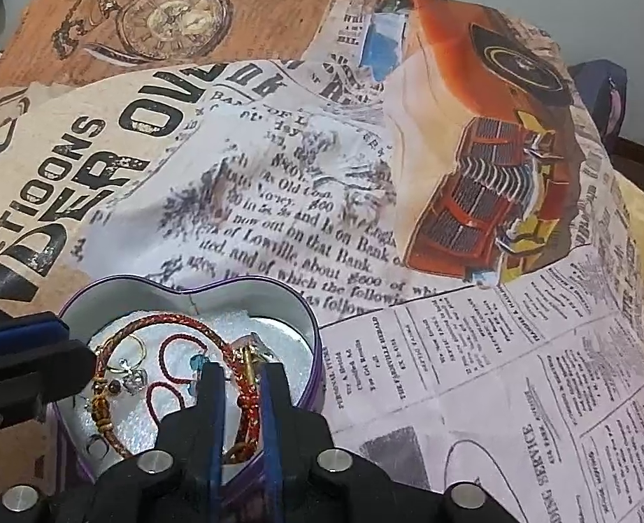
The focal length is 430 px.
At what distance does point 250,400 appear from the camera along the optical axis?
0.136 meters

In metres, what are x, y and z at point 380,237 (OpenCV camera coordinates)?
(0.031, -0.012, 0.225)

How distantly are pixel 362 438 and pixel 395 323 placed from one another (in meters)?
0.054

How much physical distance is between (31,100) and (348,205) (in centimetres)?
34.4

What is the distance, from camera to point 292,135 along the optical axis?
0.238m

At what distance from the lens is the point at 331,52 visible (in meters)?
0.450

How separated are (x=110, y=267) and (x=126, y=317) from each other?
0.041 meters

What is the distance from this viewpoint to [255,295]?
159mm

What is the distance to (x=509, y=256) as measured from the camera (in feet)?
0.768

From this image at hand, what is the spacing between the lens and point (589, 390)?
16.7cm

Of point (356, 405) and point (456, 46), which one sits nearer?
point (356, 405)

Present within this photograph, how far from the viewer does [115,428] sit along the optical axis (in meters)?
0.129

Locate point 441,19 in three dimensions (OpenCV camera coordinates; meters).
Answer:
(0.174, -0.316, 0.498)

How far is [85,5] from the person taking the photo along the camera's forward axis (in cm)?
40.0

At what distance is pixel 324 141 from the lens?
0.805 ft

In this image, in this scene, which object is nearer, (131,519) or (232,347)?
(131,519)

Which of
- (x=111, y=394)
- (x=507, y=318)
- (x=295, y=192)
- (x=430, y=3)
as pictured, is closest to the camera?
(x=111, y=394)

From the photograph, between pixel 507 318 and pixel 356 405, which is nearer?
pixel 356 405

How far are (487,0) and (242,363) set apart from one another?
1.339 metres

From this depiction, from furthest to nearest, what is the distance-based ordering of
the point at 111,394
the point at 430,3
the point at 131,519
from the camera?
the point at 430,3 → the point at 111,394 → the point at 131,519

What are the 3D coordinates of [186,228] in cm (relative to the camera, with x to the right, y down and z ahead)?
(-6.6, -1.7, 20.6)

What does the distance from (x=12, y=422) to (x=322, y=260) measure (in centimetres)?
15.6

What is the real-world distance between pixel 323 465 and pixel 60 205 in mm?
204
